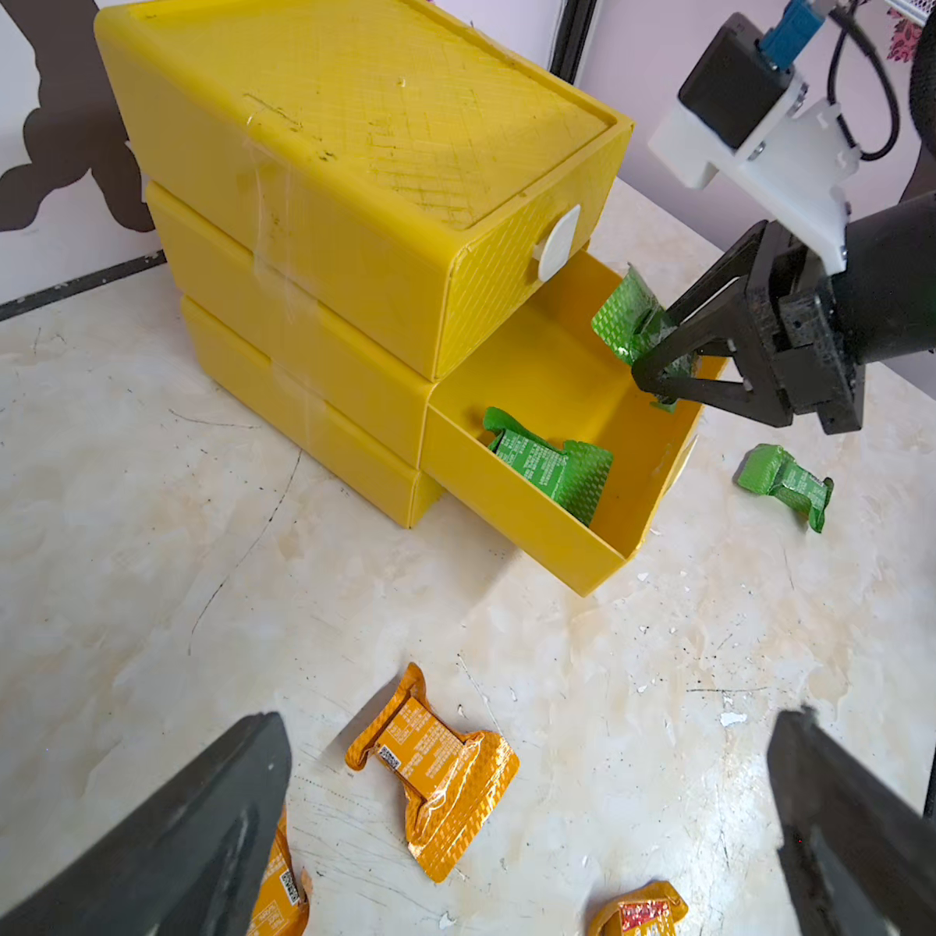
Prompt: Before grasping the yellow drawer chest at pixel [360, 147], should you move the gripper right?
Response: no

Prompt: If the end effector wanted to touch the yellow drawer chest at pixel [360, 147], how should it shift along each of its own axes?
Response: left 2.7 in, up 3.7 in, forward 7.7 in

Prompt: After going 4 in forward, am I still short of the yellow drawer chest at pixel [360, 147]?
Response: yes

